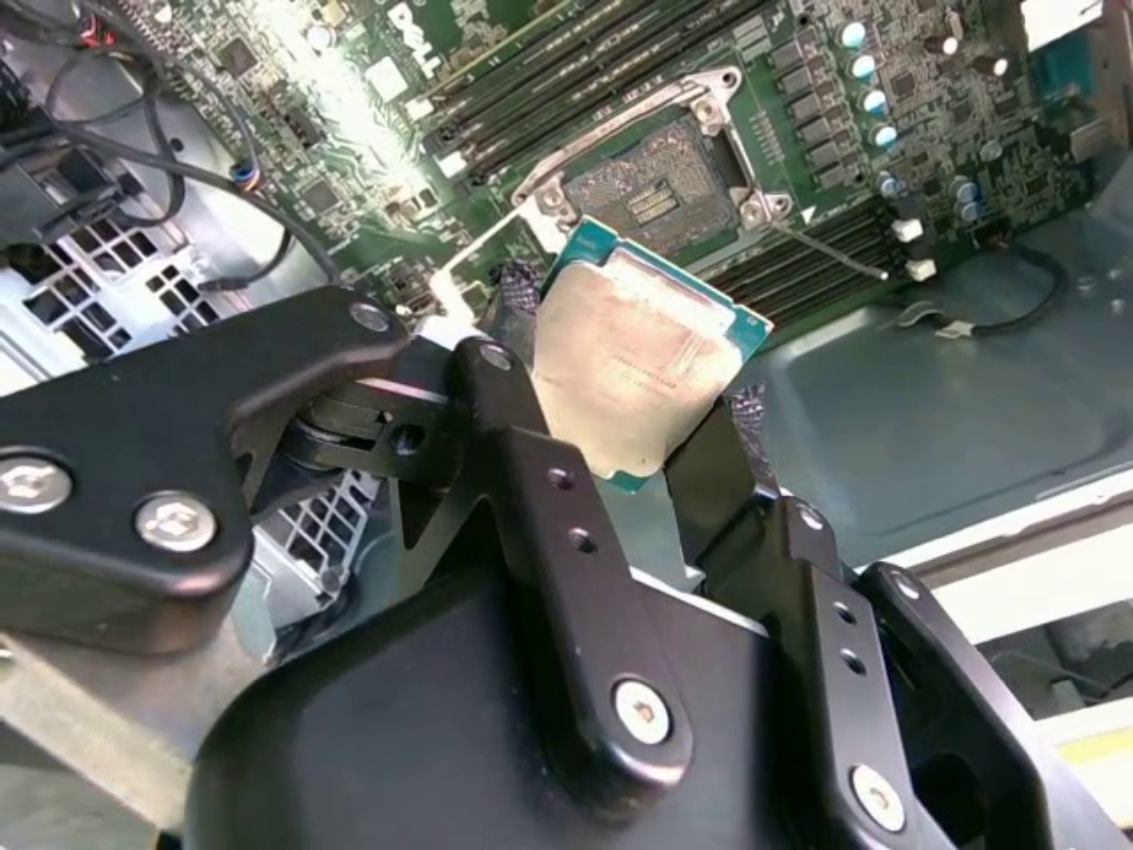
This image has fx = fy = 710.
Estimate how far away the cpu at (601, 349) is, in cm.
15.1
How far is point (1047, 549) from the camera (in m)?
0.200
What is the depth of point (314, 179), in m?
0.296
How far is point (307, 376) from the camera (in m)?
0.087
